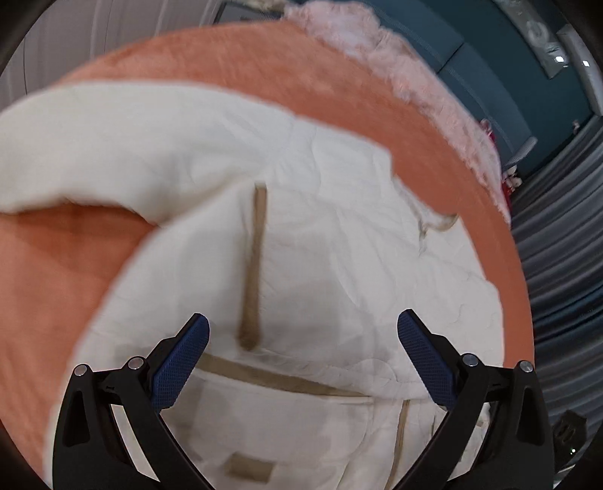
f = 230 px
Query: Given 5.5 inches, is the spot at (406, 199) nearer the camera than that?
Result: no
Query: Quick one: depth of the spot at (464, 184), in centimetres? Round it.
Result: Roughly 67 centimetres.
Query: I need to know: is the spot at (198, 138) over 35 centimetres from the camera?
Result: no
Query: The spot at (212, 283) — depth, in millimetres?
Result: About 133 millimetres from the camera.
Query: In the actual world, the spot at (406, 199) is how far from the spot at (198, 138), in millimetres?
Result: My estimate is 284 millimetres.
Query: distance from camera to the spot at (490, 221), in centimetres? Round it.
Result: Roughly 70 centimetres.
